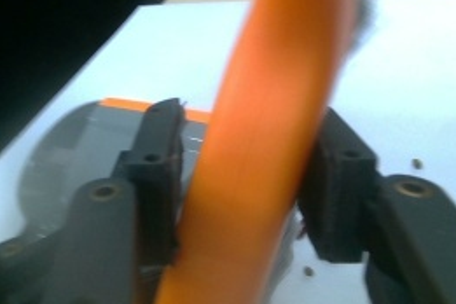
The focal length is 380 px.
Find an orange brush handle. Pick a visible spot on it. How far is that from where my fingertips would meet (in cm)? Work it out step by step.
Where the fingertips would meet: at (230, 128), depth ≈ 11.2 cm
Orange brush handle: at (294, 39), depth ≈ 7.7 cm
Forward = object depth - fingertip depth = 7.7 - 11.2 = -3.5 cm
Right of the fingertips ≈ 1.0 cm
Down from the fingertips ≈ -2.0 cm
Straight-line distance = √(forward² + right² + down²) = √((-3.5)² + 1.0² + (-2.0)²) = 4.2 cm
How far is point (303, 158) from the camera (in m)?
0.082
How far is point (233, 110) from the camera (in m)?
0.080
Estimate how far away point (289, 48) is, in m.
0.077
